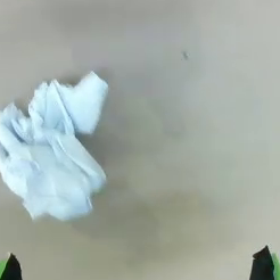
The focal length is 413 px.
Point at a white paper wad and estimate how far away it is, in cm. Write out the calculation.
Location: (47, 152)
Edge pixels: (47, 215), (49, 82)
Apparent size = √((49 - 47)² + (215 - 82)²) = 133 px
Actual size ≈ 5.7 cm
Depth = focal length × actual size / apparent size = 413 × 5.7 / 133 = 17.7 cm
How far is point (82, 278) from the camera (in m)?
0.206
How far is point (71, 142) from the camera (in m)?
0.166
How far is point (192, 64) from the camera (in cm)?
19.1
